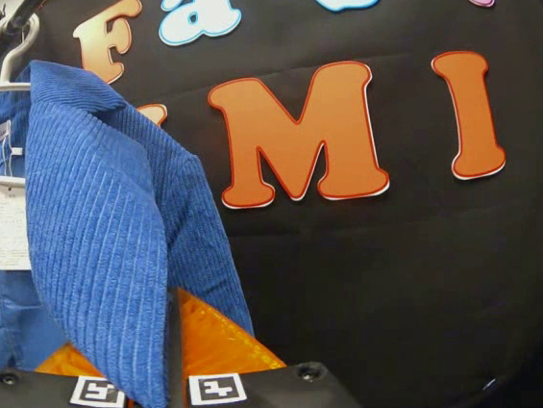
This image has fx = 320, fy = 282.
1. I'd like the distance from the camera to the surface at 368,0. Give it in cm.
56.0 cm
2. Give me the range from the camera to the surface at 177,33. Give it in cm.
65.2 cm
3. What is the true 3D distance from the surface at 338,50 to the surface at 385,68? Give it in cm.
11.5 cm
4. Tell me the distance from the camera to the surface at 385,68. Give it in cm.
57.9 cm
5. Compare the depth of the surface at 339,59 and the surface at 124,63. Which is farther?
The surface at 124,63
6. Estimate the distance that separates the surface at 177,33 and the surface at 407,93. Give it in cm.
59.3 cm
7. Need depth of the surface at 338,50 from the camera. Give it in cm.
59.1 cm
